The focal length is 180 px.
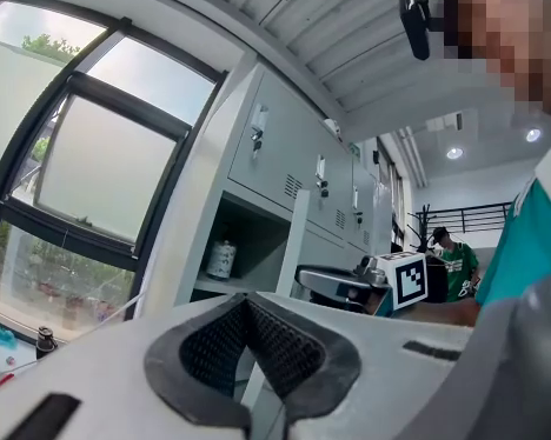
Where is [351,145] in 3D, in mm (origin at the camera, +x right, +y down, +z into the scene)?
(486, -454, 1043)

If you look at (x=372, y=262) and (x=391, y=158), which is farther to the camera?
(x=391, y=158)

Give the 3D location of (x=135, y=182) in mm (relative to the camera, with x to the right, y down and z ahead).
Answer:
(-812, -211, 831)

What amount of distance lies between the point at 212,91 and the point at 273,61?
0.559 metres

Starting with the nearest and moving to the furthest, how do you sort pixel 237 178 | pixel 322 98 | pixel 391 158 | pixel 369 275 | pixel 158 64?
pixel 369 275 < pixel 237 178 < pixel 158 64 < pixel 322 98 < pixel 391 158

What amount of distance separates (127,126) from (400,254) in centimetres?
136.2

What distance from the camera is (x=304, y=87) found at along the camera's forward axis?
1.341 m

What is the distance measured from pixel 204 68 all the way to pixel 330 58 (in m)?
1.070

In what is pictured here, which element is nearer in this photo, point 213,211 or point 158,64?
point 213,211

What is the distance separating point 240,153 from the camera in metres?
0.407

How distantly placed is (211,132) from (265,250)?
47.7 centimetres

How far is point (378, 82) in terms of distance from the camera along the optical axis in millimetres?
1298

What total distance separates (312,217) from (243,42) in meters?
1.402

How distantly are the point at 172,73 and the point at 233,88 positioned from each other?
0.567m

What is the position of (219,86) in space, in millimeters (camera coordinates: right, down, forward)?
(-392, -1023, 1095)

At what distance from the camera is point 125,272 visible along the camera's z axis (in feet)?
2.446

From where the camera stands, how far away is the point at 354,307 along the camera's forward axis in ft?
0.801

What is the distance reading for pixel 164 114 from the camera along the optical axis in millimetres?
860

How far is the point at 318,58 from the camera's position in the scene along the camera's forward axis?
1200 millimetres

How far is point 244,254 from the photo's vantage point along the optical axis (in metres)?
0.689

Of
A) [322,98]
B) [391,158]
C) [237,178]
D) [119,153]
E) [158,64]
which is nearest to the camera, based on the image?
[237,178]

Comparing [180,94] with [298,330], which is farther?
[180,94]

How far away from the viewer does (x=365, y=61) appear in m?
1.141
